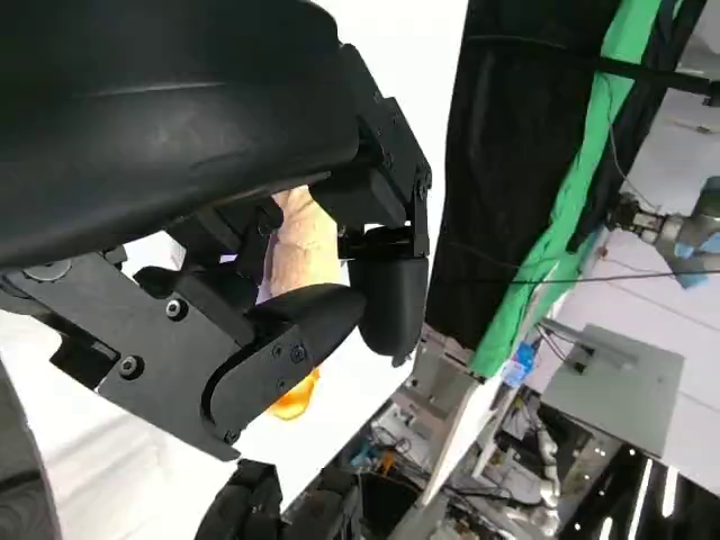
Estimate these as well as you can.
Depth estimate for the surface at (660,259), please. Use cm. Approx. 165.1 cm.
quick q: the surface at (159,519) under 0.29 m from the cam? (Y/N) N.
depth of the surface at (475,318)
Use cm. Approx. 102.2 cm.
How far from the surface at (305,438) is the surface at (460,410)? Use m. Approx. 0.561 m.
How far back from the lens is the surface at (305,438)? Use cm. Approx. 59.8 cm.
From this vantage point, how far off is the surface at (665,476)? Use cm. Approx. 317.6 cm.
